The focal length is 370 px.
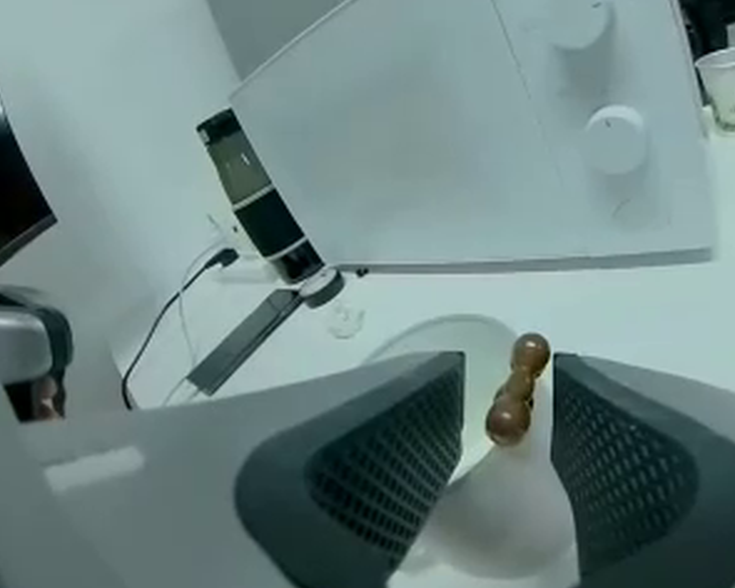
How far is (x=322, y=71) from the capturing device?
29.3 centimetres

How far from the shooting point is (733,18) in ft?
2.277

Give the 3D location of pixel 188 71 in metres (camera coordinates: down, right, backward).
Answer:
(-0.567, -0.542, -0.961)

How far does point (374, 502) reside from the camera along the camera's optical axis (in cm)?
8.7

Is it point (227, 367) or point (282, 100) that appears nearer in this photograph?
point (282, 100)

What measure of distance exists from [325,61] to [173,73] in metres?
0.916

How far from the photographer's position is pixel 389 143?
0.975ft

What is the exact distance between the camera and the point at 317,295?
0.474 metres

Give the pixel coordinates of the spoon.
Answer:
(514, 392)

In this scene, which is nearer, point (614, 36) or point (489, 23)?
point (614, 36)

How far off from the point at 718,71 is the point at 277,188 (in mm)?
521

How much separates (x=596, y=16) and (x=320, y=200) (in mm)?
343

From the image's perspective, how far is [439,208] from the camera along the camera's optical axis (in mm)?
310

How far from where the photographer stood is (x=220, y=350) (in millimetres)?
508

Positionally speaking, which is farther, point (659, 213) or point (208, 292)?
point (208, 292)

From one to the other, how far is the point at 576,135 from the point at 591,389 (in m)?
0.174

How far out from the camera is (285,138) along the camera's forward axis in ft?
1.294

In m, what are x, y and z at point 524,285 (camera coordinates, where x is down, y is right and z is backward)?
(-0.003, 0.124, -0.291)
